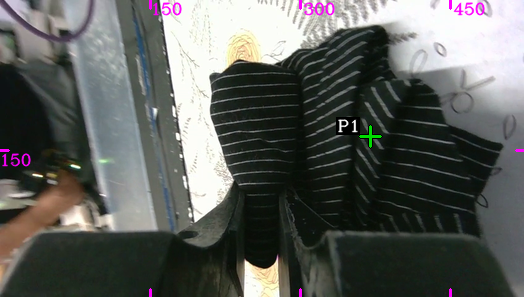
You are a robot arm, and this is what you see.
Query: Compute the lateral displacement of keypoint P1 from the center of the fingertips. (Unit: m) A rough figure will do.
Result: 0.04 m right.
